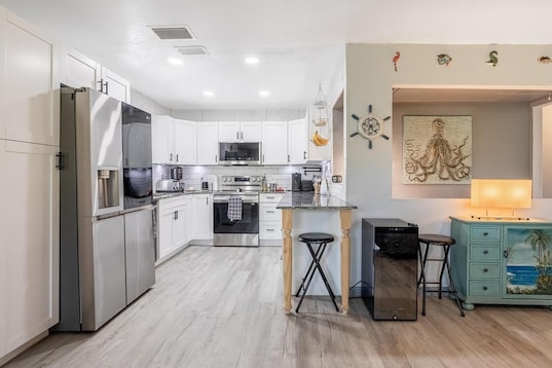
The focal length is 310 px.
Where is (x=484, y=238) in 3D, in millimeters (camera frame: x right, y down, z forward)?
(1840, 484, 2593)

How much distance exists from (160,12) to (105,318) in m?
2.42

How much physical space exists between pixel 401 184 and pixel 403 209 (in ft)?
5.58

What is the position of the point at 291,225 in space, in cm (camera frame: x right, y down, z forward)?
(14, 36, 264)

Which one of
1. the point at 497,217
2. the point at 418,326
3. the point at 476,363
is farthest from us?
the point at 497,217

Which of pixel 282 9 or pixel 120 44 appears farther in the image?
pixel 120 44

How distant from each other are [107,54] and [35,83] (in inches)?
55.0

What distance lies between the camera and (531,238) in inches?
101

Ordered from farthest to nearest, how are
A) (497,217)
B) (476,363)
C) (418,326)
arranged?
(497,217)
(418,326)
(476,363)

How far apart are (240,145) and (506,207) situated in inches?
159

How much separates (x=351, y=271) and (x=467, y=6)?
2.40 meters

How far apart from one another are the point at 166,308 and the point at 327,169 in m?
3.05

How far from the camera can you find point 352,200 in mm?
2944

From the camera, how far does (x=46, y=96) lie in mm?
2227

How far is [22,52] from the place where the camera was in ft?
6.69

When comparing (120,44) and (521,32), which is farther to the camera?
(120,44)

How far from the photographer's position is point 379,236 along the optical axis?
7.93 feet

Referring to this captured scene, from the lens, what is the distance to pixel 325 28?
262 cm

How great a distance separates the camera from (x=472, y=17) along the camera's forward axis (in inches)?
93.0

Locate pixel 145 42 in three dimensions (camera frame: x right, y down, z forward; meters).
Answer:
(-1.24, -1.35, 3.02)

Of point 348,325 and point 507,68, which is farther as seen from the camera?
point 507,68

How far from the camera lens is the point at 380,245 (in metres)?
2.42

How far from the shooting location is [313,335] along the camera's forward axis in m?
2.25
